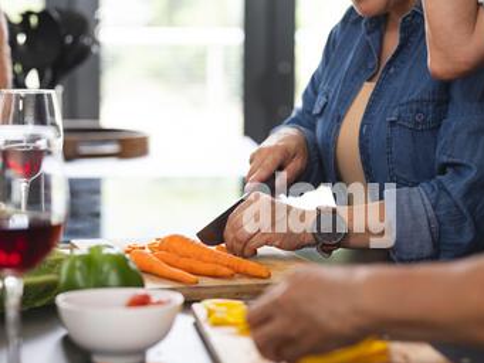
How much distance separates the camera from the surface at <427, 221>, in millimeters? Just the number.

2694

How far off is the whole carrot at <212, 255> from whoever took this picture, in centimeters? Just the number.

250.4

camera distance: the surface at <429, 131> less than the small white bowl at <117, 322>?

No.

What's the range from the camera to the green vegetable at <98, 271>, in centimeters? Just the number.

216.7

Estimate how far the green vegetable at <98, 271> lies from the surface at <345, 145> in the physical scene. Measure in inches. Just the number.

33.5

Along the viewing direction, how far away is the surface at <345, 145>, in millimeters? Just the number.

2935

